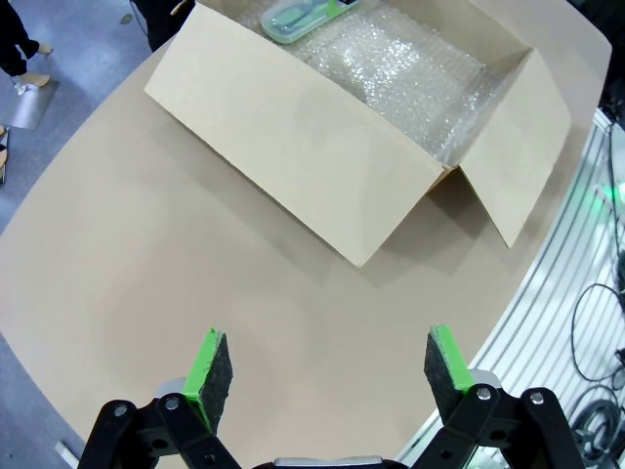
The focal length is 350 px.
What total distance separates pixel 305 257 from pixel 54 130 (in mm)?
1734

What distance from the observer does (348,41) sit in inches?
17.26

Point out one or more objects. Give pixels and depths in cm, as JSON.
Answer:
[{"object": "bare table", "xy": [146, 293], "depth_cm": 37.4}]

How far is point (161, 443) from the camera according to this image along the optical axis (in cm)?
8.8

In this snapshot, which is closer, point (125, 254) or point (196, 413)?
point (196, 413)

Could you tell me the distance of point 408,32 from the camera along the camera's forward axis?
450 mm

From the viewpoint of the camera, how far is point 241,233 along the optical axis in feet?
1.289

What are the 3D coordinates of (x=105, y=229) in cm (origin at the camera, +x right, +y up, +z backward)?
(-25.4, 1.3, -38.5)

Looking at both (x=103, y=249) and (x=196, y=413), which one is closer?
(x=196, y=413)

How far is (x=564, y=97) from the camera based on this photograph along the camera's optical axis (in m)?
0.462

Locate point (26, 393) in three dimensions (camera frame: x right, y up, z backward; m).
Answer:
(-1.324, -0.711, -1.138)

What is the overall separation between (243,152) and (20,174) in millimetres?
1739

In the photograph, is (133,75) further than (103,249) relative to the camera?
Yes

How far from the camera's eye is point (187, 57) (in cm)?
35.9

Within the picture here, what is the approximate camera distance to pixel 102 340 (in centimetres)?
35.9

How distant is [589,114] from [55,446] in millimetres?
2130

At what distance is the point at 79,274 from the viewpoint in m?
0.372

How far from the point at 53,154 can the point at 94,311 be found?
4.959ft
